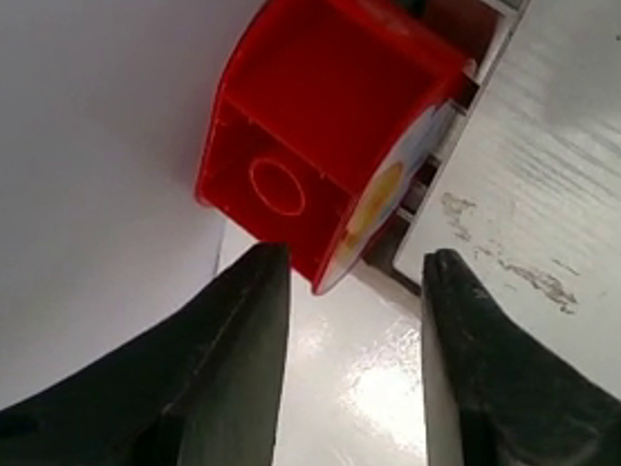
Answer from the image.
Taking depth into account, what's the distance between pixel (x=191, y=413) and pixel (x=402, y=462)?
191 mm
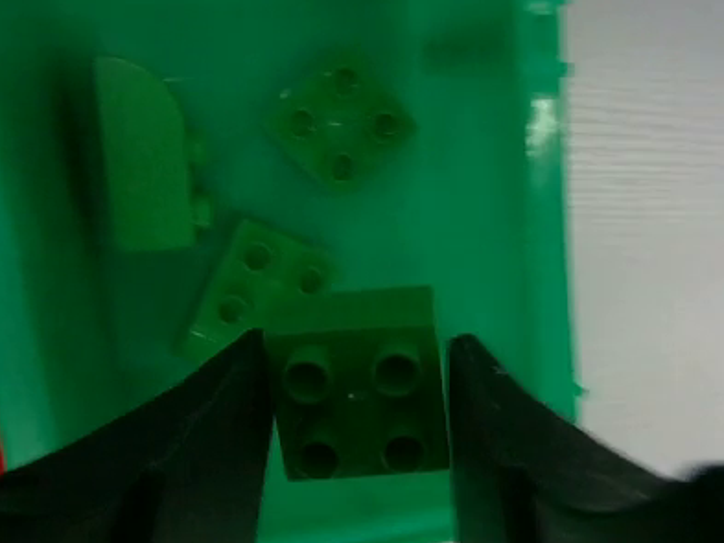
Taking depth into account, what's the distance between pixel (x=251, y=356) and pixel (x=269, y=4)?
103 mm
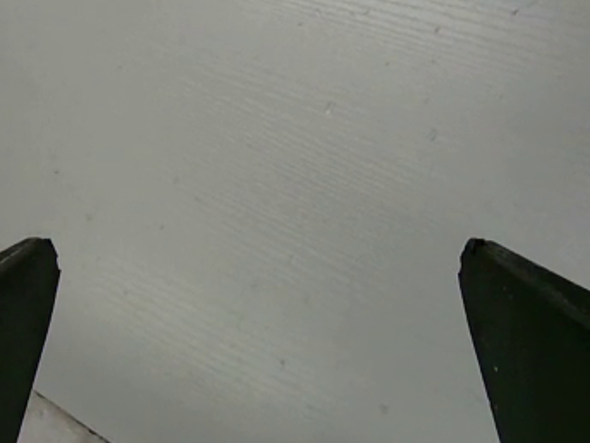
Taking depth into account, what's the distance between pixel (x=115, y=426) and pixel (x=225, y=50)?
215 mm
